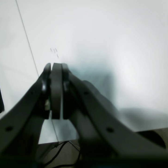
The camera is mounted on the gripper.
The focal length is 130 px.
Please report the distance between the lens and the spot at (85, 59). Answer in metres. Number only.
0.163
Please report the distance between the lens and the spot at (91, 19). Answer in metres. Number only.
0.158
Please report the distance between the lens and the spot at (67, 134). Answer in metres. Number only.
0.175
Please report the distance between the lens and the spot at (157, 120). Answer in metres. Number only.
0.155
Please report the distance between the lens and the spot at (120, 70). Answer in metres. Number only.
0.157
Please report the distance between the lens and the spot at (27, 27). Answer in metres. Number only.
0.174
